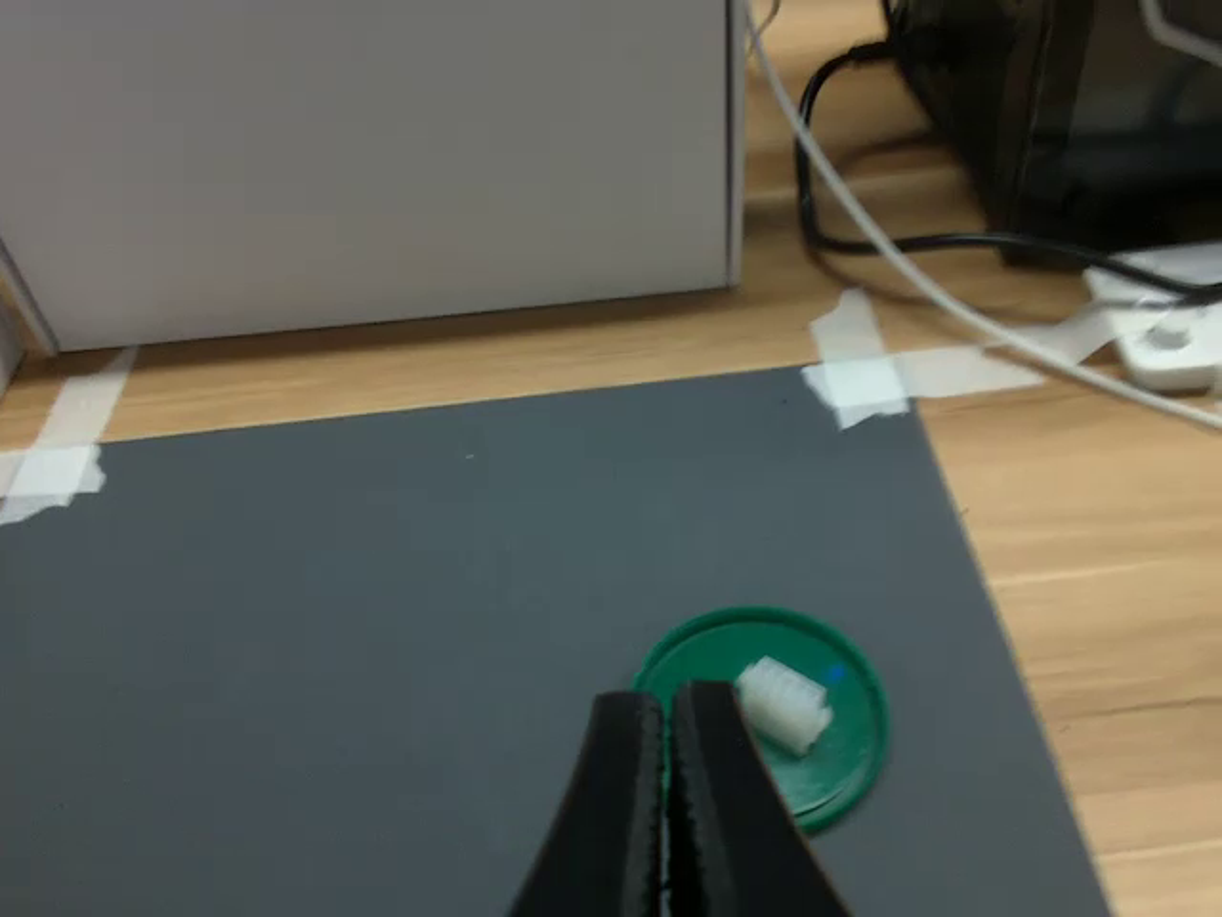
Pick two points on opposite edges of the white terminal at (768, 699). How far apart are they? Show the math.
Actual span ~ 3.4 cm
Edge pixels: (735, 681), (823, 731)
Span in the image = sqrt((823 - 735)**2 + (731 - 681)**2) = 101 px
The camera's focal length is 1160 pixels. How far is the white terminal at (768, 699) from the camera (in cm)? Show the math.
Distance = focal length * actual span / span in the image = 1160 * 3.4 / 101 = 39.0 cm
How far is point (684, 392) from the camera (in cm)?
51.1
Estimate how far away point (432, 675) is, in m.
0.415
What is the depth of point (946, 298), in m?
0.530
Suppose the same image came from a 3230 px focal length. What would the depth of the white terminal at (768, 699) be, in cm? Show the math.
Distance = focal length * actual span / span in the image = 3230 * 3.4 / 101 = 108.7 cm
